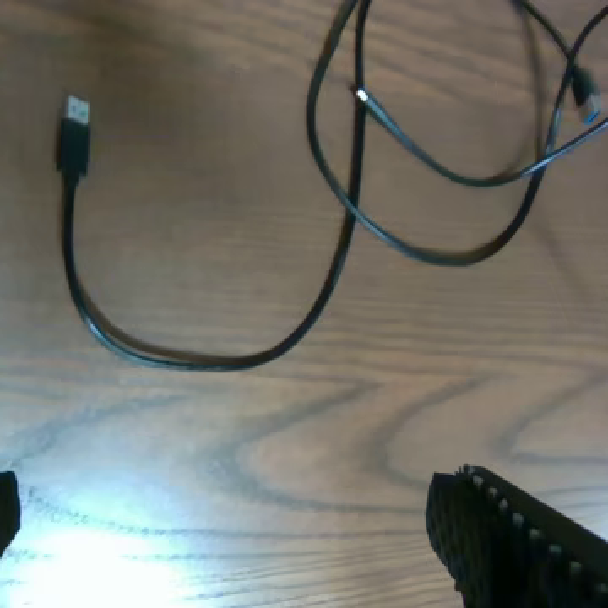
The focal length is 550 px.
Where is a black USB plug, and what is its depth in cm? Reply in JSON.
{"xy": [75, 137], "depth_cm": 28.0}
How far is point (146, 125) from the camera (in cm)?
29.4
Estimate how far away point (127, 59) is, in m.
0.291
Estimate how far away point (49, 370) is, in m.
0.274
